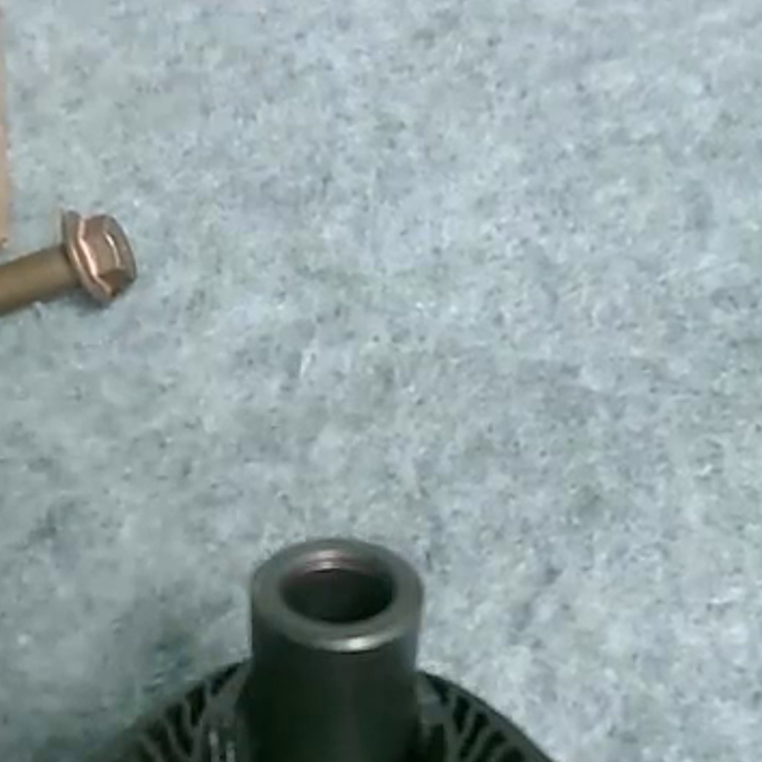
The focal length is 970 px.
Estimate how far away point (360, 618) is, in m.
0.123
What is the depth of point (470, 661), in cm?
16.9
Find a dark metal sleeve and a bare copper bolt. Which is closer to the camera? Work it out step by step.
Dark metal sleeve: pixel (330, 713), depth ~ 10.9 cm
Bare copper bolt: pixel (91, 261), depth ~ 20.7 cm
Depths: 10.9 < 20.7
Closer to the camera: dark metal sleeve
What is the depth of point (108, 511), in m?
0.191
